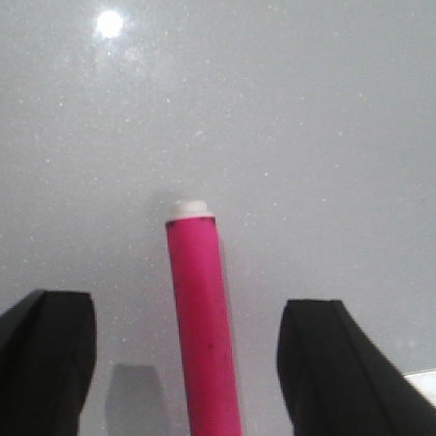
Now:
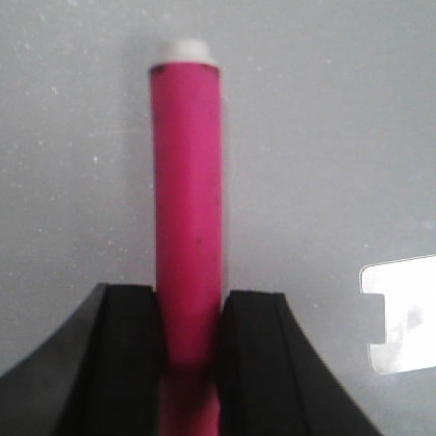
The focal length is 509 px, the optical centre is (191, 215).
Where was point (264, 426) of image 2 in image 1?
on the gripper
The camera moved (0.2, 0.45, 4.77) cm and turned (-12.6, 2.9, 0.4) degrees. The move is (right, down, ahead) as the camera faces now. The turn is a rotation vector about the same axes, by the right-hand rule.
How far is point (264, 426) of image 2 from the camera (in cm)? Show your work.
Same point in image 1: it moves with the camera, so can't triangulate
Estimated depth ≈ 7.5 cm
